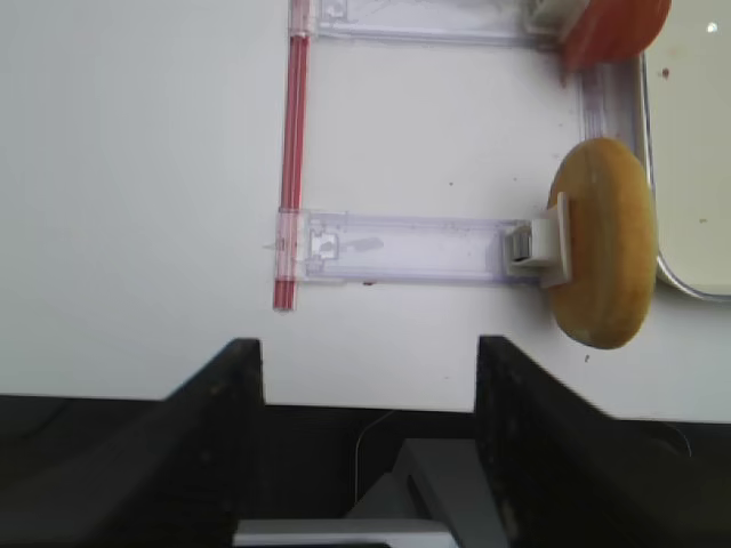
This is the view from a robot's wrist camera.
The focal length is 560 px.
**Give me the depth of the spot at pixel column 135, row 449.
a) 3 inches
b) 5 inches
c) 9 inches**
a)

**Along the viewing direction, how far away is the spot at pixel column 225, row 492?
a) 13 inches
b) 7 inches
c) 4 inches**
c)

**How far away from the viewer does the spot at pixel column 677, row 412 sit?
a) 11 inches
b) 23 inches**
a)

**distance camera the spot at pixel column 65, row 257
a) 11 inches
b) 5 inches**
a)

